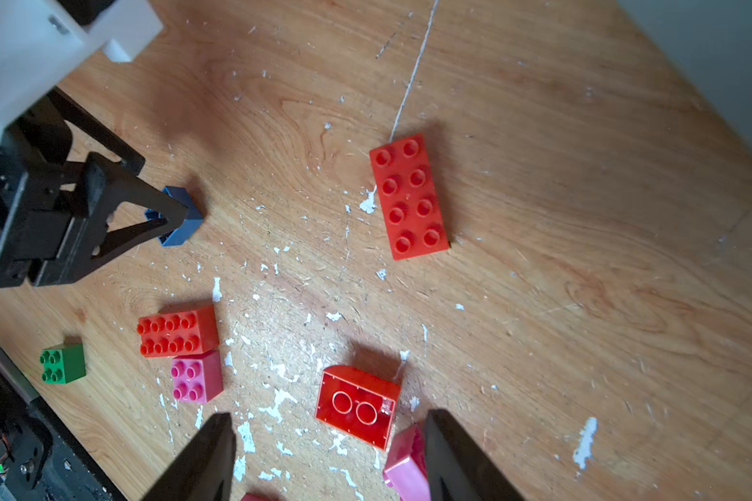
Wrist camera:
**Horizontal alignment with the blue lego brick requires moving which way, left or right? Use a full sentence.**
Compared with the jaws, the blue lego brick is off to the left.

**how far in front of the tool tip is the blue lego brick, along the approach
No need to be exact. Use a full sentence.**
Projected onto the approach axis, the distance from the fingertips to the blue lego brick comes to 177 millimeters.

